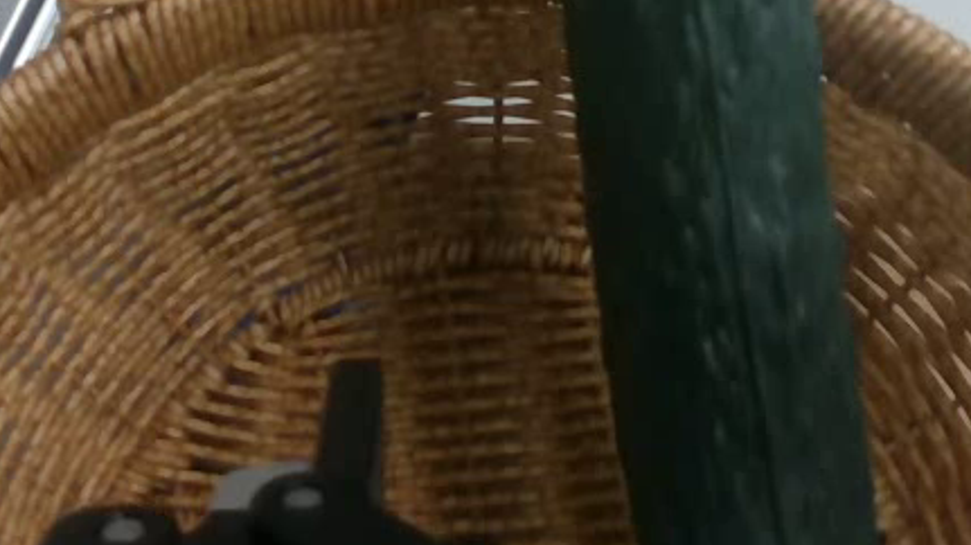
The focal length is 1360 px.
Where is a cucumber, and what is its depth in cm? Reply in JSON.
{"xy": [731, 356], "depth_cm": 20.2}
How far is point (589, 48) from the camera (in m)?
0.214
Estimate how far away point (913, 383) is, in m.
0.265
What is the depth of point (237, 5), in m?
0.259
